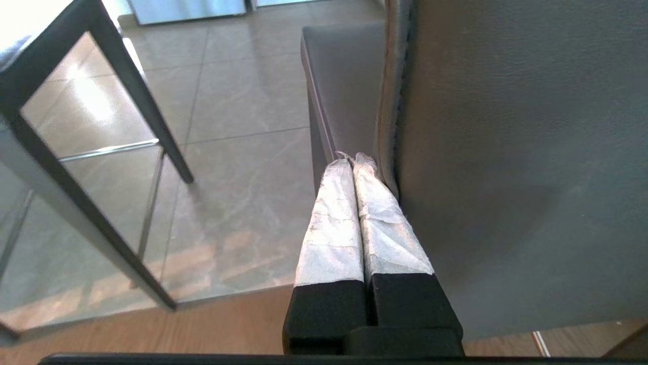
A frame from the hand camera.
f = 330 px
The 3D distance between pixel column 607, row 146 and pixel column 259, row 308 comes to 78.1 centimeters.
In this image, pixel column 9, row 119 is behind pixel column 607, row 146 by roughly 28.3 centimeters.
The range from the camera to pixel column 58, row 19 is 53.3 centimeters.
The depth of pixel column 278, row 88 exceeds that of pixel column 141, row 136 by 19.6 centimeters.
